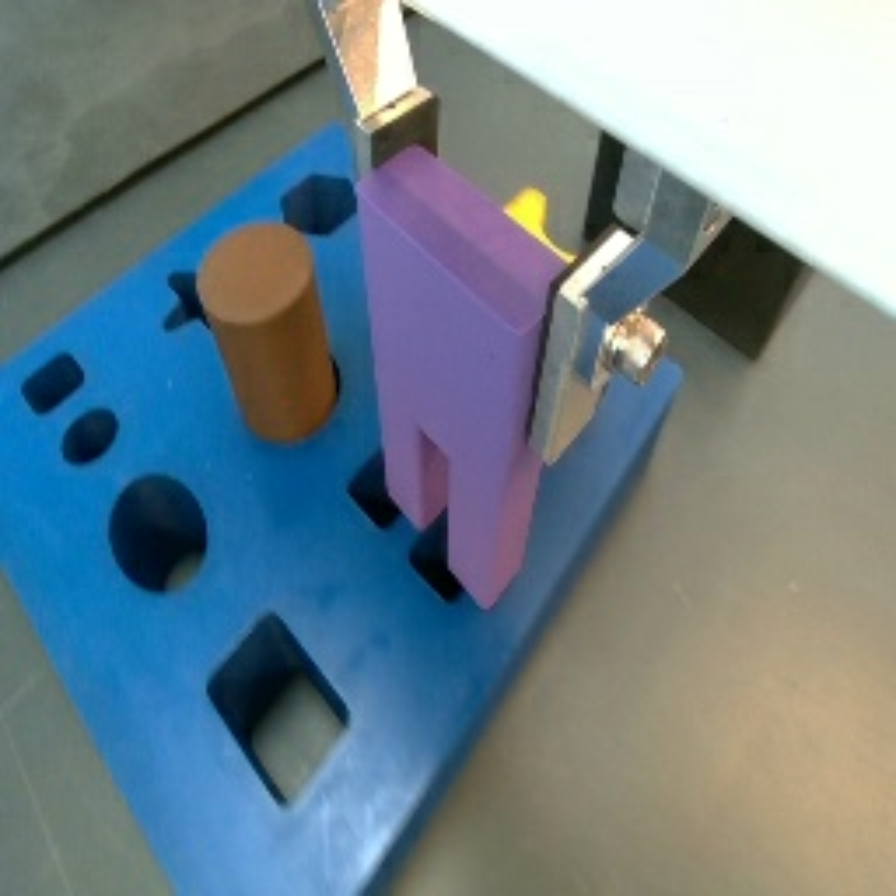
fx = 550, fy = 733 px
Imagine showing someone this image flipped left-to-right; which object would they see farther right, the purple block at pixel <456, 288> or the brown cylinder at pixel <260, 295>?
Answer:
The brown cylinder
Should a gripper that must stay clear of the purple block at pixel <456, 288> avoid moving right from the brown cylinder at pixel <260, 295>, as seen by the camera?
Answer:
Yes
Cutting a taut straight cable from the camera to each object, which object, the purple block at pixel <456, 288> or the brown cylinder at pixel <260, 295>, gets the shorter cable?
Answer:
The purple block
